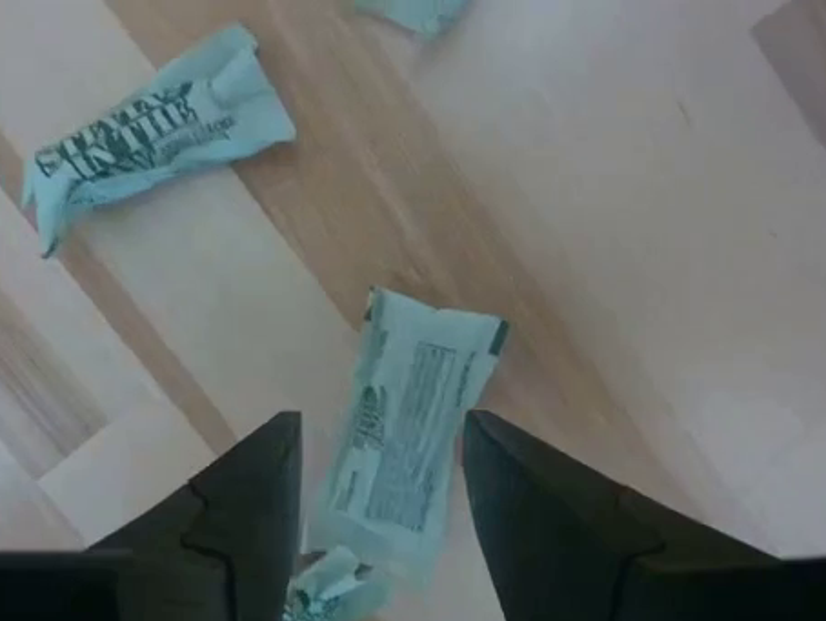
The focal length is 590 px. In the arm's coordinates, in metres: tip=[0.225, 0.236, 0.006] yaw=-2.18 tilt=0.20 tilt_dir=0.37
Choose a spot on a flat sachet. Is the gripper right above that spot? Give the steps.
Flat sachet: pixel (408, 437)
Where the gripper would land: (390, 406)
Error right in the image ≈ 0.004 m
Error up in the image ≈ -0.007 m
Image right, in the arm's axes = (cos(yaw), sin(yaw)) = (cos(-2.18), sin(-2.18)) = (-0.572, -0.820)
Image up, in the arm's axes = (-sin(yaw), cos(yaw)) = (0.820, -0.572)
Move = error right · image right + error up · image up = 0.004 · (-0.572, -0.820) + (-0.007) · (0.820, -0.572) = (-0.008, 0.001) m
Goal = tip + move = (0.225, 0.236) + (-0.008, 0.001) = (0.217, 0.237) m
Length of the move = √((-0.008)² + 0.001²) = 0.008 m
Lined up (within 0.02 m)? 0.008 < 0.02, so yes
